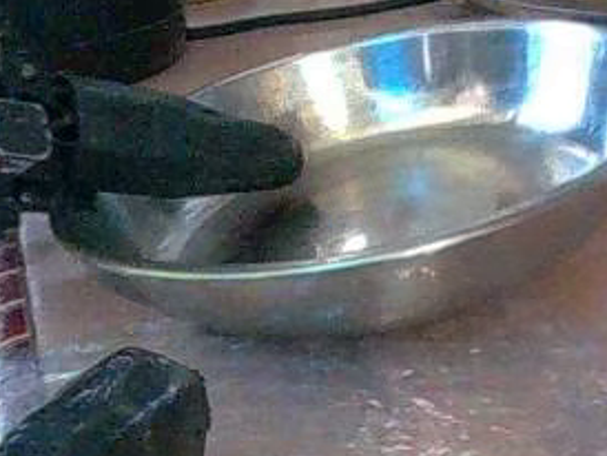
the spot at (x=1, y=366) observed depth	0.22 meters.
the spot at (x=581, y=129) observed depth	0.26 meters.
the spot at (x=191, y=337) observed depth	0.23 meters.
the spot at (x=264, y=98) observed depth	0.30 meters.
